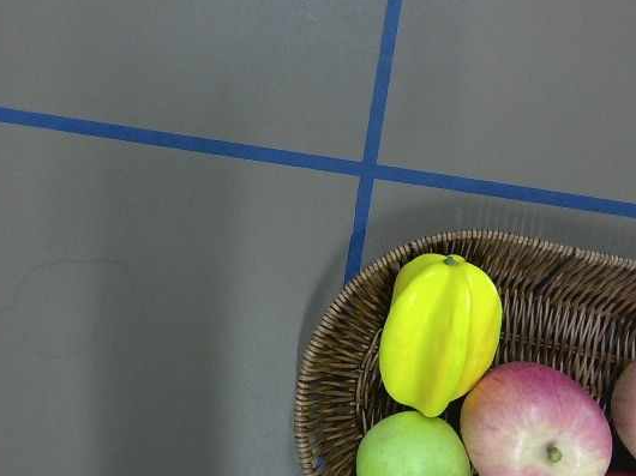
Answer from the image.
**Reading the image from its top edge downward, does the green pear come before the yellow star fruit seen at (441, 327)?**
no

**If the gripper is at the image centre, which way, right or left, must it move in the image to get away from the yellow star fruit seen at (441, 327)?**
left

